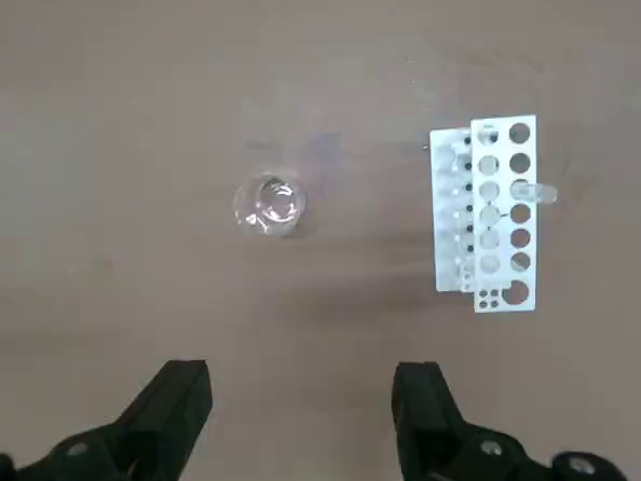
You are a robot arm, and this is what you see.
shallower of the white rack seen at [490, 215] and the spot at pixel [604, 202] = white rack seen at [490, 215]
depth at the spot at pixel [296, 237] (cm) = 58.0
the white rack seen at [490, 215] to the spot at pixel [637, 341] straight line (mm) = 324
